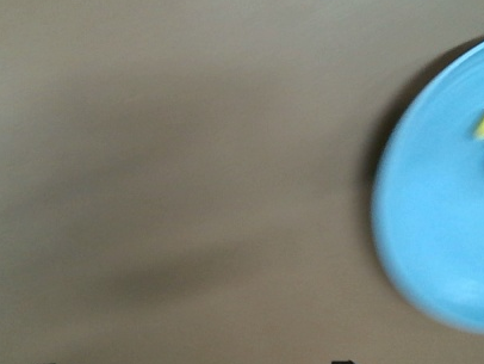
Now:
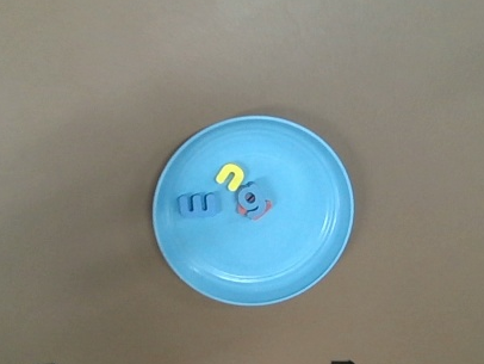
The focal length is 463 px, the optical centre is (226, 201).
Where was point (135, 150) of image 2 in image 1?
[351, 72]
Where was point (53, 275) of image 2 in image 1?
[184, 271]
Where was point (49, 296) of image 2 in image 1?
[173, 305]
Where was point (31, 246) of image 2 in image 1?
[155, 224]
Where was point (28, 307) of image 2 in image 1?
[137, 320]
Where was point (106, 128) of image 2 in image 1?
[310, 29]
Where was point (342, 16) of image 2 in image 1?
out of view
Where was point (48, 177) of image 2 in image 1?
[199, 109]
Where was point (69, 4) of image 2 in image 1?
out of view
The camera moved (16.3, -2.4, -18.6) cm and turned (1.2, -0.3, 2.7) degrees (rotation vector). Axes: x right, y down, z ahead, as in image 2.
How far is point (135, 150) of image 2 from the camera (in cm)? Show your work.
Match in image 1: (351, 72)
Lens distortion: small
Without the rotation = (351, 72) rotated by (-1.2, 0.3, -2.7) degrees = (347, 76)
Shift in x = 347 - 135 = 212 px
Pixels from centre = 347 - 226 = 121 px
Depth = (focal length * move right - pixels from centre * move ahead) / shift = (463 * 16.3 - 121 * (-18.6)) / 212 = (7546.9 - (-2250.6)) / 212 = 9797.5 / 212 = 46.2 cm
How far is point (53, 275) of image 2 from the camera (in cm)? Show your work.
Match in image 1: (184, 271)
Lens distortion: small
Without the rotation = (184, 271) rotated by (-1.2, 0.3, -2.7) degrees = (190, 283)
Shift in x = 190 - 53 = 137 px
Pixels from centre = 190 - 226 = -36 px
Depth = (focal length * move right - pixels from centre * move ahead) / shift = (463 * 16.3 - (-36) * (-18.6)) / 137 = (7546.9 - 669.6) / 137 = 6877.3 / 137 = 50.2 cm
